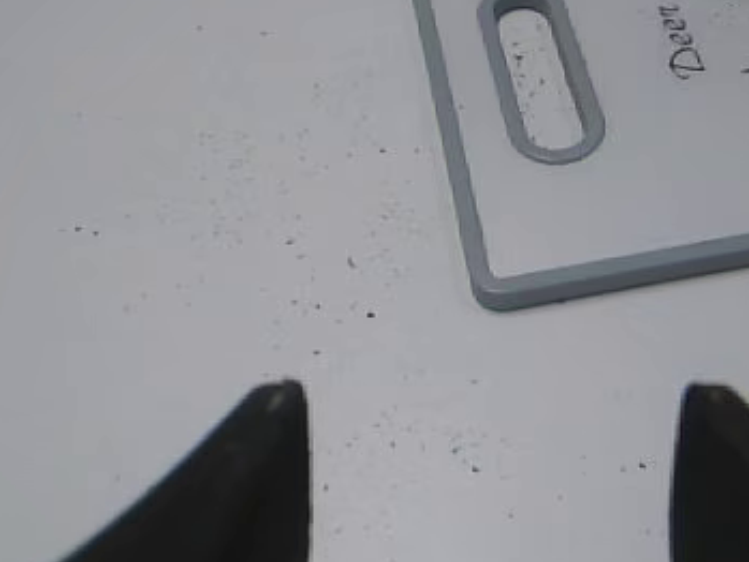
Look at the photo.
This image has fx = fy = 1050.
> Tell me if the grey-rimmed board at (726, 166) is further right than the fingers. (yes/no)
yes
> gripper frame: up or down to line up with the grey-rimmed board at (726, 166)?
The gripper should go down.
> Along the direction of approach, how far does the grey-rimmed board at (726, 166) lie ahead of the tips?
The grey-rimmed board at (726, 166) is 29.4 centimeters ahead.
